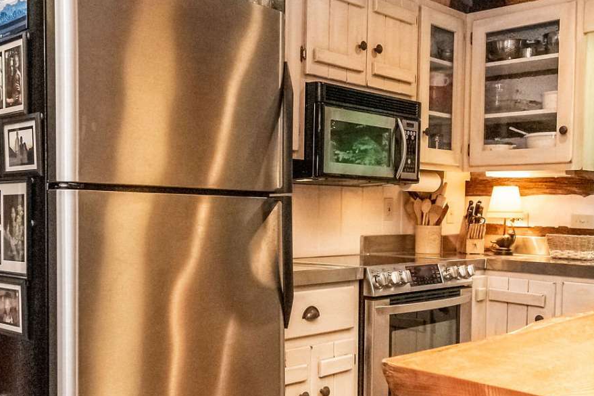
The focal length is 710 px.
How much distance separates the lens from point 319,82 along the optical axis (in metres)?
2.99

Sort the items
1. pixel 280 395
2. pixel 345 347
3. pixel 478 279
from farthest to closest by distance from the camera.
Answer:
pixel 478 279 → pixel 345 347 → pixel 280 395

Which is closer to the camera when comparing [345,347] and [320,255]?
[345,347]

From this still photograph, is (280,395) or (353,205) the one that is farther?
(353,205)

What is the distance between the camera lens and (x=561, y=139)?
3566 mm

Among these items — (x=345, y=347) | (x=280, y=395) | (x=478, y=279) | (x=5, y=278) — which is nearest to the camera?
(x=5, y=278)

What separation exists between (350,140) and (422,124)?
64 centimetres

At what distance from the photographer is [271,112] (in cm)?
219

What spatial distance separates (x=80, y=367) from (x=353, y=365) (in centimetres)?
136

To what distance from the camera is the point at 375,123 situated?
10.6 ft

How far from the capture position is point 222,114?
2031 mm

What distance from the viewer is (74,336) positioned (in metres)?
1.69

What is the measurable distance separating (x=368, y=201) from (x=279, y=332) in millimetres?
1706

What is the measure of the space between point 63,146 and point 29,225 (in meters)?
0.23

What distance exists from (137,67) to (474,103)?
2515 mm

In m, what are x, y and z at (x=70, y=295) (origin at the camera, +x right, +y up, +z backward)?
(-0.55, -0.24, -1.69)

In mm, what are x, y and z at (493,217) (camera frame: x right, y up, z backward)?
(1139, -119, -4089)

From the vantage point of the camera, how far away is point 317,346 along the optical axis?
8.66ft

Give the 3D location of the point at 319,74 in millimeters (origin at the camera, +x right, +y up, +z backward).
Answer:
(98, 525, -3073)

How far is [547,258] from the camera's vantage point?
12.2ft

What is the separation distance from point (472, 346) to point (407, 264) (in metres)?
1.78

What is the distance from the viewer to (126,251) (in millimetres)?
1789

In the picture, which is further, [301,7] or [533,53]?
[533,53]
